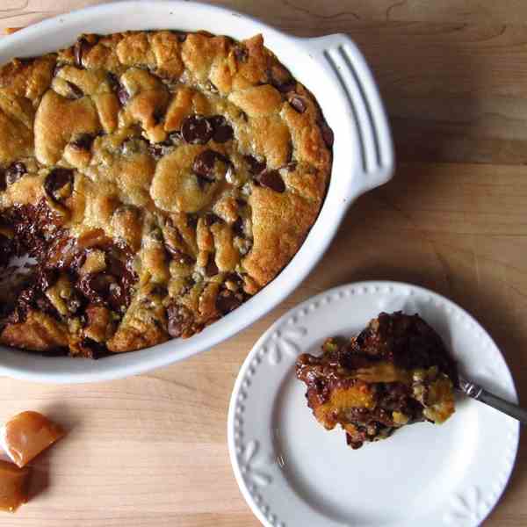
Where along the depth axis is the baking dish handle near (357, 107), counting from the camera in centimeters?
39.0
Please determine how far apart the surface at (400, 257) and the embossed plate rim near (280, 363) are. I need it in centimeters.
7.9
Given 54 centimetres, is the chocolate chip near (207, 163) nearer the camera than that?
Yes
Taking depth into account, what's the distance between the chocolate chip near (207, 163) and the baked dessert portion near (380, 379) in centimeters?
12.4
